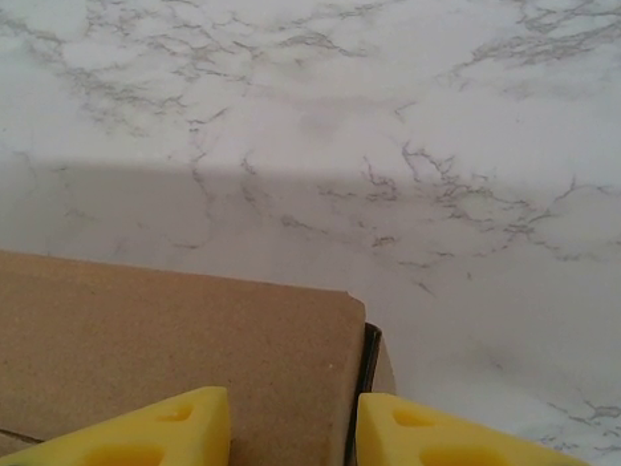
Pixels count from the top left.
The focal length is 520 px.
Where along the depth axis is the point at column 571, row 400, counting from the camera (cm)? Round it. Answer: Roughly 24 cm.
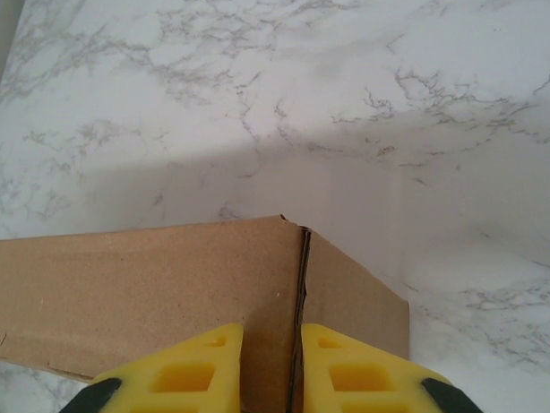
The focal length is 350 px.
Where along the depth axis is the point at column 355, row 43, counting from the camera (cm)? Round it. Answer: Roughly 29 cm.
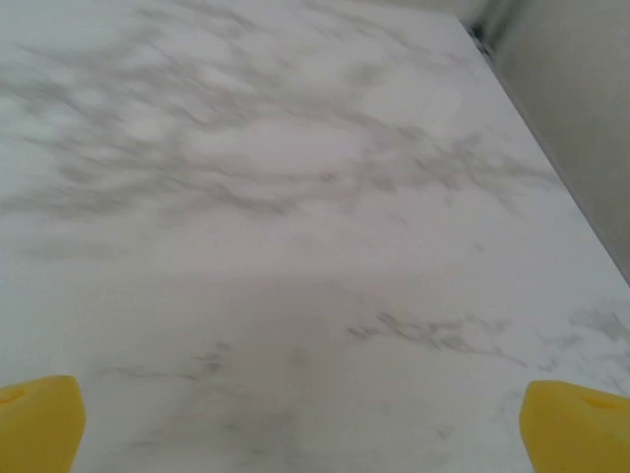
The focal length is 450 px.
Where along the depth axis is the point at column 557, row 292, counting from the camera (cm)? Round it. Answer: Roughly 28 cm.
